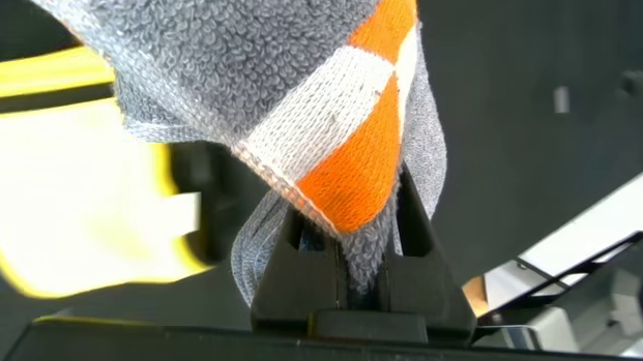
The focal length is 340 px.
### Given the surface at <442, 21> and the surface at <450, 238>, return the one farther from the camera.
surface at <450, 238>

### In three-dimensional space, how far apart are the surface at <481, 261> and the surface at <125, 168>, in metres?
0.392

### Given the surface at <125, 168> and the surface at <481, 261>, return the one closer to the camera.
surface at <125, 168>

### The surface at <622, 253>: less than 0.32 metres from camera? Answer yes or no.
No.

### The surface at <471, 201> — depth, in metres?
0.380

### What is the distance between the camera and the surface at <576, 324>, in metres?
0.422

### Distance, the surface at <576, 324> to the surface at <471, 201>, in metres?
0.222

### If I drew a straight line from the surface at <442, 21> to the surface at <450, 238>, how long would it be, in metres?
0.228

